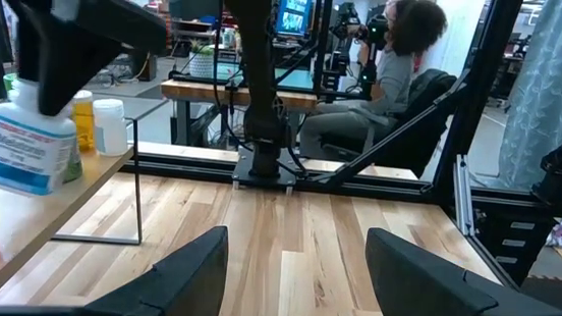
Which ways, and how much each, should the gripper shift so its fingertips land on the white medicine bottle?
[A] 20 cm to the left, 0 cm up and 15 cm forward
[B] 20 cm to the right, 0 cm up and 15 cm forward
A
